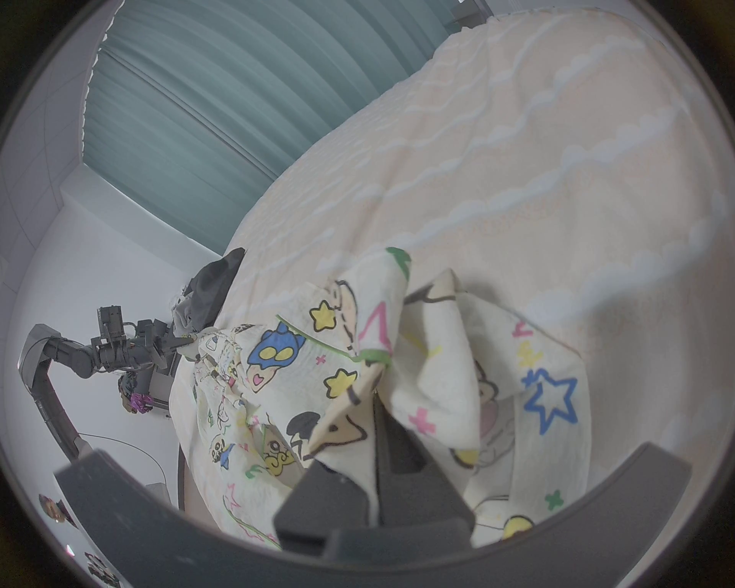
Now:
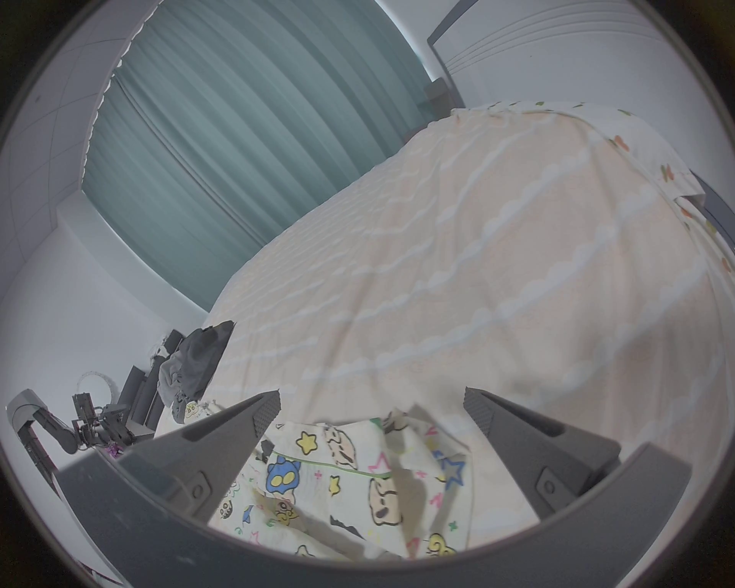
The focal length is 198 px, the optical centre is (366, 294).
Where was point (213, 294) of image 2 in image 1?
[228, 237]
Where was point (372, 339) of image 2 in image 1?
[413, 206]
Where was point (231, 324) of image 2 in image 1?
[241, 251]
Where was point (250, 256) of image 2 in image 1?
[264, 193]
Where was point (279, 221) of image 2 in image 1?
[291, 153]
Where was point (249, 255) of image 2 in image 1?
[263, 193]
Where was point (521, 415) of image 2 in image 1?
on the gripper
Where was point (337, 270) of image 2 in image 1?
[360, 163]
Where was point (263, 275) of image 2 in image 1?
[276, 200]
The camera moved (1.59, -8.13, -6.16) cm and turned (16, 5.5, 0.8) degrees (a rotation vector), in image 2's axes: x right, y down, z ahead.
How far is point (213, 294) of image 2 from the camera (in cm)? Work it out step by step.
In image 1: (228, 237)
Lens distortion: too large to triangulate
Estimated depth: about 206.7 cm
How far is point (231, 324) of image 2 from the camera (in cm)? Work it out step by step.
In image 1: (241, 251)
Lens distortion: too large to triangulate
Estimated depth: about 61.2 cm
